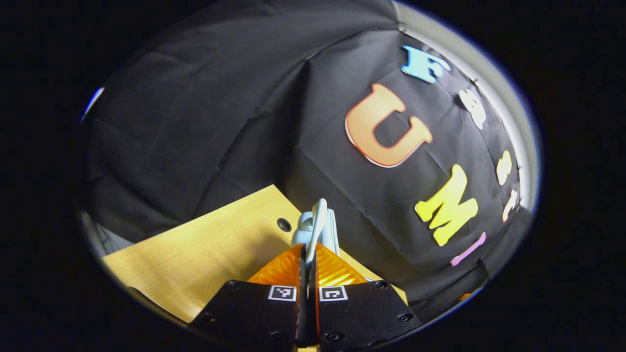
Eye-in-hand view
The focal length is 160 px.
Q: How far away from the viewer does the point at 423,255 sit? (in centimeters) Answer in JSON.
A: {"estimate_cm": 49.1}
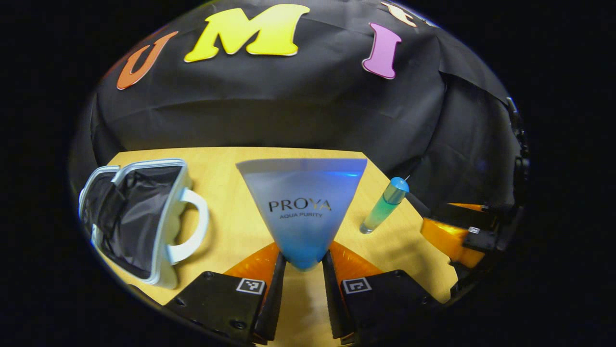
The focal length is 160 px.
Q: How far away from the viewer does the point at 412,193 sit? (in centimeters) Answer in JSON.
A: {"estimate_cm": 61.7}
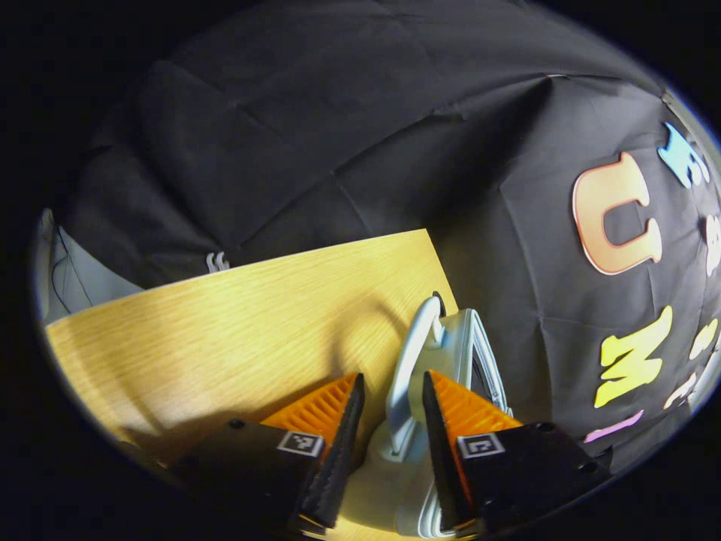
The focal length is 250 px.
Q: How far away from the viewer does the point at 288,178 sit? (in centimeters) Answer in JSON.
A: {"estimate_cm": 47.6}
